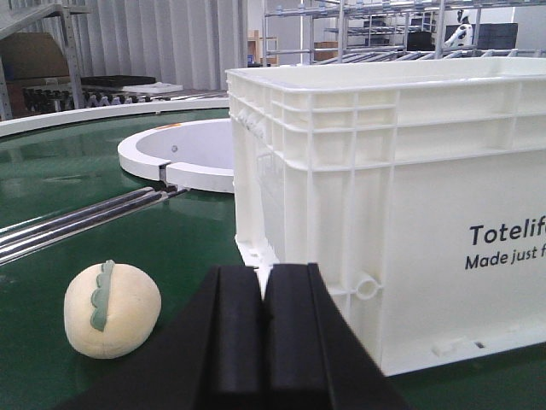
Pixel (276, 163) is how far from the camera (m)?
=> Around 0.338 m.
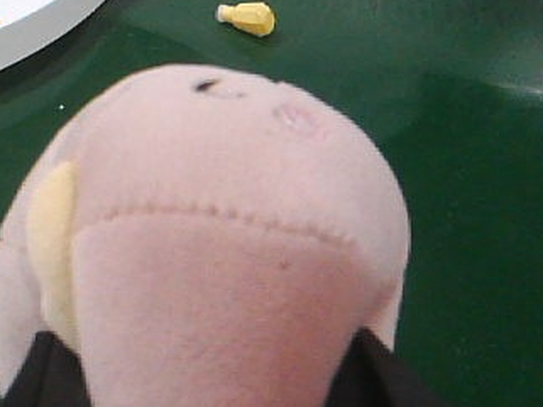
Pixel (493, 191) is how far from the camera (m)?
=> Around 0.533 m.
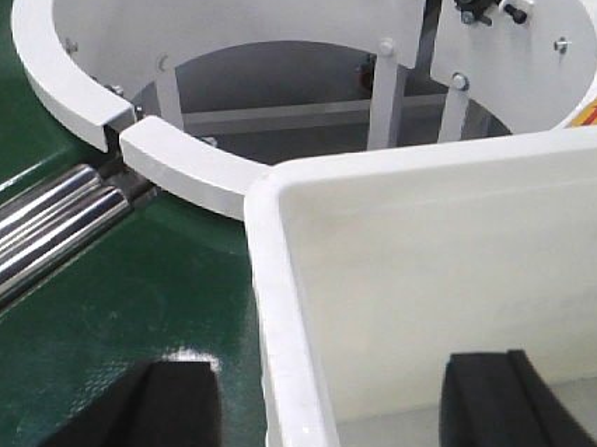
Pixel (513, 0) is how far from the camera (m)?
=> Around 0.854 m.
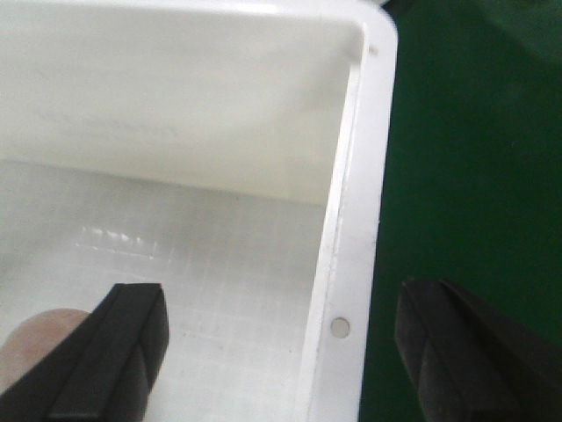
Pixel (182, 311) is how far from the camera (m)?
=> Around 0.369 m.
